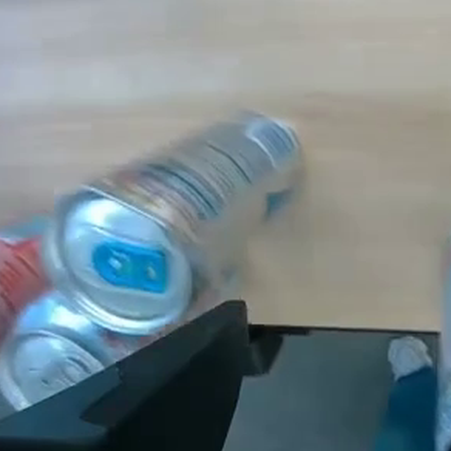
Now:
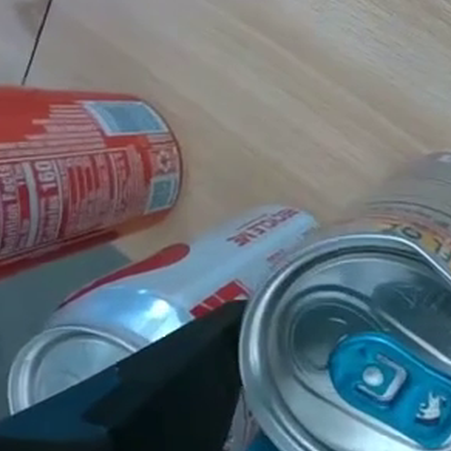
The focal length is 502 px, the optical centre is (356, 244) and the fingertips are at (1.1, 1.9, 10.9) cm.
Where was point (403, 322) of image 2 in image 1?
[119, 230]
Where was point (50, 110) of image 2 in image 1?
out of view
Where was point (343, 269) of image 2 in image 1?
[83, 212]
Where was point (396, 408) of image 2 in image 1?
[136, 281]
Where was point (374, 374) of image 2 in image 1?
[115, 262]
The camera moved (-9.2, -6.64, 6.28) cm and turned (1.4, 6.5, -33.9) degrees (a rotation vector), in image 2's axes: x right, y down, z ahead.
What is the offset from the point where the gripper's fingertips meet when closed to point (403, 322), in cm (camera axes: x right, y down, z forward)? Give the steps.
Same point in image 1: (119, 230)
Lens distortion: small
With the camera's turn undone = (119, 230) rotated by (-1.4, -6.5, 33.9) degrees = (98, 87)
Shift in x = 98 - 403 = -305 px
Pixels from centre = 98 - 356 = -258 px
Depth = (focal length * move right - pixels from centre * move ahead) / shift = (502 * (-9.2) - (-258) * 6.28) / (-305) = (-4618.4 - (-1620.24)) / (-305) = -2998.16 / (-305) = 9.8 cm
Right of the camera = (x - centre x) * depth / focal length = (403 - 356) * 9.8 / 502 = 0.9 cm
Down from the camera = (y - centre y) * depth / focal length = (322 - 244) * 9.8 / 502 = 1.5 cm
Offset = (right, down, depth) - fingertips = (0.9, 1.5, 9.8) - (1.1, 1.9, 10.9) = (-0.2, -0.4, -1.1) cm
Between the fingers? yes
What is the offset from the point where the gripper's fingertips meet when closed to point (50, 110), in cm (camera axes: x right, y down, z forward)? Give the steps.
Same point in image 1: out of view, so can't triangulate
Depth ≈ 17.2 cm
Right of the camera ≈ -10.6 cm
Down from the camera ≈ -4.7 cm
Offset = (right, down, depth) - fingertips = (-10.6, -4.7, 17.2) - (1.1, 1.9, 10.9) = (-11.7, -6.6, 6.3) cm
Between the fingers? no
